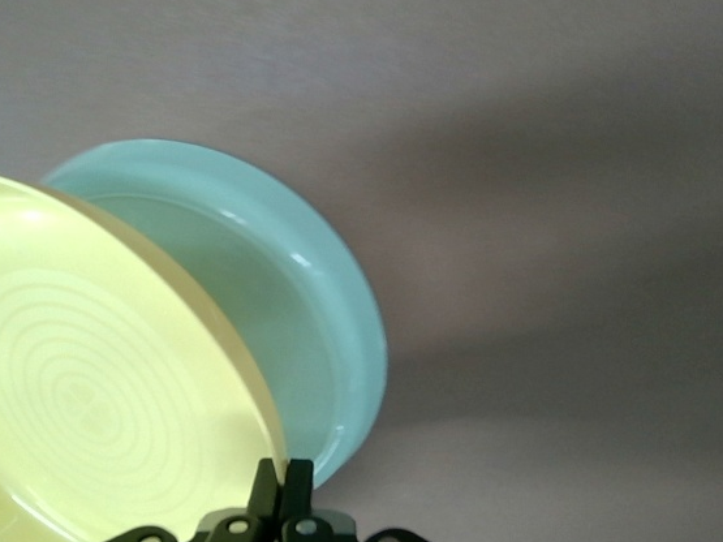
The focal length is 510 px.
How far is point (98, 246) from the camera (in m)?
0.150
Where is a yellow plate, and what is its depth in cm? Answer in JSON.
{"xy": [60, 386], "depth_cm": 18.5}
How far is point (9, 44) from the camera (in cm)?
18.2
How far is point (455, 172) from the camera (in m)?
0.168
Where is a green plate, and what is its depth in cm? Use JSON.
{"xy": [295, 321], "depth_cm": 19.3}
